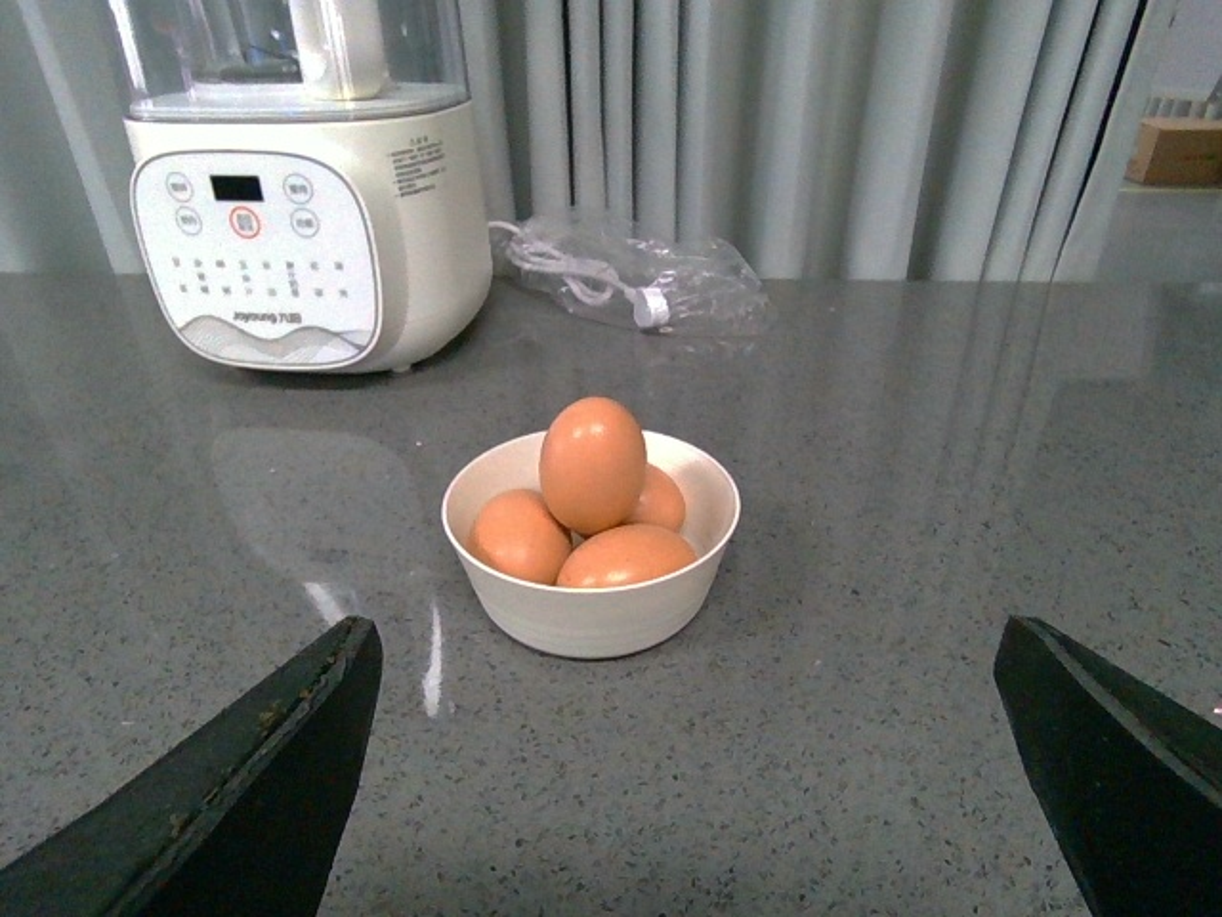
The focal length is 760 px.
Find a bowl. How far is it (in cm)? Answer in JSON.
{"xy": [625, 619], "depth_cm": 27.7}
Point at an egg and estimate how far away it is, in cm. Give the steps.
Position in the image: (592, 457)
Edge pixels: (592, 396), (592, 533)
Size in pixels = 533 - 396 = 137 px
Actual size: about 5.4 cm
Depth = focal length * actual size / size in pixels = 760 * 5.4 / 137 = 30.0 cm
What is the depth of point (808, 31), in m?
0.614
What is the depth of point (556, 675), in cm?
29.0
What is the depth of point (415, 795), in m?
0.245
